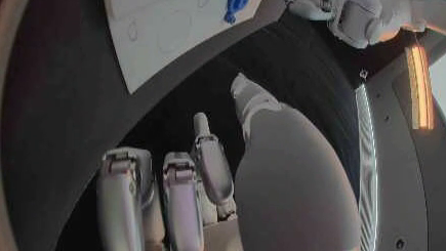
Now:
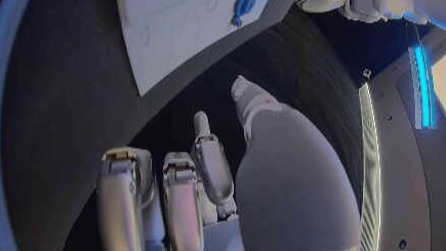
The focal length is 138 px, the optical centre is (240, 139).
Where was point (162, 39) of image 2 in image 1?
[151, 35]
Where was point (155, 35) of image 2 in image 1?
[143, 31]
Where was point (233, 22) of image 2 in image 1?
[226, 18]
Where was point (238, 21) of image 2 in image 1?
[231, 17]
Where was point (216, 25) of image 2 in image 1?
[208, 21]
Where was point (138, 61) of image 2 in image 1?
[126, 58]
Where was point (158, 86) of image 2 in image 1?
[148, 84]
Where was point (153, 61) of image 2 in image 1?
[142, 58]
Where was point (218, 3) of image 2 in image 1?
out of view
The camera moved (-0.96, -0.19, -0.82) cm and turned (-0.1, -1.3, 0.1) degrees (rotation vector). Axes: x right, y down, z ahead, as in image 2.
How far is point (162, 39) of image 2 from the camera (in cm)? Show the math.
In image 1: (151, 35)
Lens distortion: too large to triangulate
Estimated depth ≈ 15.1 cm
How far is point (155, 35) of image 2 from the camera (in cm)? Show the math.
In image 1: (143, 31)
Lens distortion: too large to triangulate
Estimated depth ≈ 13.6 cm
